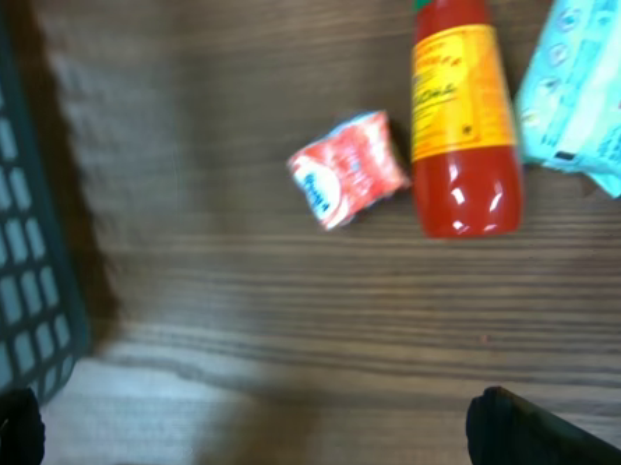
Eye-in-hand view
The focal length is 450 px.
Which way should the wrist camera pan, right or left, to push the bottle at (466, 162) out of the image soonest? left
The arm sets a ruler down so it separates the package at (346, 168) from the bottle at (466, 162). Which side of the ruler is the package on in the image, left or right? left
